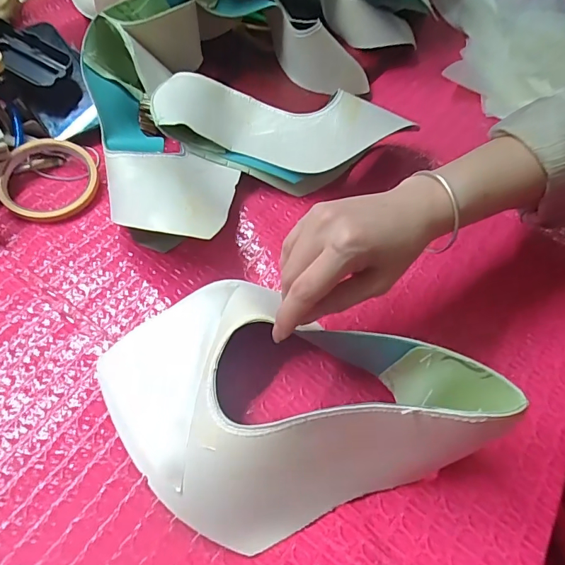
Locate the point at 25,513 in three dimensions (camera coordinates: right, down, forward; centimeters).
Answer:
(-15.9, 14.2, 27.0)

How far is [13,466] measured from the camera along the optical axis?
0.283m

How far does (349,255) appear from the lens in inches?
9.57

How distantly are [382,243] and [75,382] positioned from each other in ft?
0.778

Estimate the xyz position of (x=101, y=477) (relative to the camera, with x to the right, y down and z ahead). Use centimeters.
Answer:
(-11.7, 12.5, 28.3)

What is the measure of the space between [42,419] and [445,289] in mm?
332

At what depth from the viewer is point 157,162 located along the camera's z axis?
0.369 meters

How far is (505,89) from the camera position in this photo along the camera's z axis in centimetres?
54.8

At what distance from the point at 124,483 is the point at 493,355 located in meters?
0.286

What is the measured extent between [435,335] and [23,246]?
36.5 cm

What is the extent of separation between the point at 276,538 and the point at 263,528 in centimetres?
1.0

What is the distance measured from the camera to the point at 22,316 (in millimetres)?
337

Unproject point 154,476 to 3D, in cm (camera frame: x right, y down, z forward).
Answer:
(-7.8, 11.7, 26.7)

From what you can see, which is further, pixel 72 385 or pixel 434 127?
pixel 434 127

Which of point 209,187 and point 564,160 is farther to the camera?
point 209,187

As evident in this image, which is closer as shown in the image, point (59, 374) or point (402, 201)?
point (402, 201)

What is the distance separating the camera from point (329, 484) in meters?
0.277

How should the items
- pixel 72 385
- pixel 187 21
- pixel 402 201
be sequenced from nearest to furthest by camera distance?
pixel 402 201 < pixel 72 385 < pixel 187 21

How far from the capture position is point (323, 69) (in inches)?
20.38

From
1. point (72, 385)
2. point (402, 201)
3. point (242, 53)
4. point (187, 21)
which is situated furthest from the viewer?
point (242, 53)

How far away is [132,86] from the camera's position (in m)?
0.436

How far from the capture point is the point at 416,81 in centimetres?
54.4

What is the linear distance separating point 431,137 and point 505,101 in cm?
13.2
